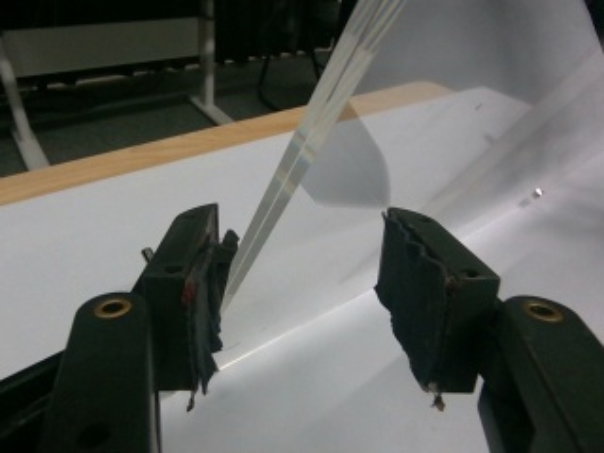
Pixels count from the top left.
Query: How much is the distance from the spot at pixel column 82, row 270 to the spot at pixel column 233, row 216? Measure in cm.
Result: 10.6cm
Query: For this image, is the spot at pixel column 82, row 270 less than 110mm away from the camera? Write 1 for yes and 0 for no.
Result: 0
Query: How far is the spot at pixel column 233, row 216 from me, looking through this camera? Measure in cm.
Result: 29.3cm
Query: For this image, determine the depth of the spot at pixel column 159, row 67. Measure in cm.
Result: 204.2cm
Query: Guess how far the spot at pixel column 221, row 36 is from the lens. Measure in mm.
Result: 2113mm
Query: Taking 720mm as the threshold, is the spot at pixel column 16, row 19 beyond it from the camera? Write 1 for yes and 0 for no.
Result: 1
